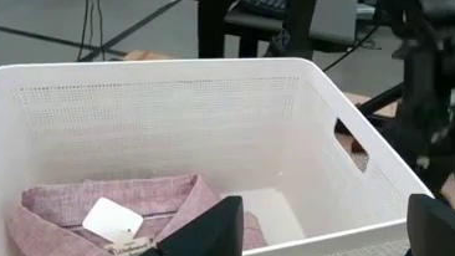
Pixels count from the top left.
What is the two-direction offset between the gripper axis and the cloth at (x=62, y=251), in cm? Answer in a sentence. The gripper should go 22.3 centimeters to the left and 17.6 centimeters down.
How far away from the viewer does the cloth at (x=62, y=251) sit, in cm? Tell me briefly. 37.9 centimeters.
